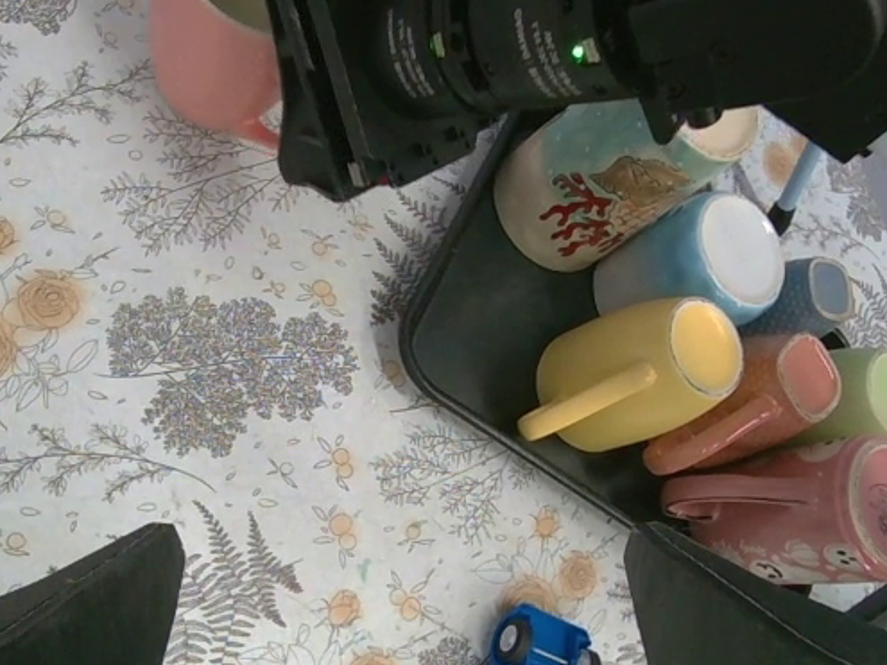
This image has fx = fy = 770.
If this photo were rotated 90 degrees clockwise, would the pink mug at (819, 513) end up above or below the yellow mug at (640, 370)?
Answer:
Below
The blue mug at (708, 255) would end up on which side, left or right, if the picture were turned through 180°?
Answer:
Left
Which side of the pink mug at (819, 513), left or right in the camera view, faces away from the yellow mug at (640, 370)?
Answer:
Right
Sweeping a ruler's edge bottom-to-top across the picture, which object does it meet first, the yellow mug at (640, 370) or the pink mug at (819, 513)?
Answer:
The pink mug
If the blue mug at (708, 255) were slid straight up to the top edge of the photo, would it still be in the left half?
Answer:
No
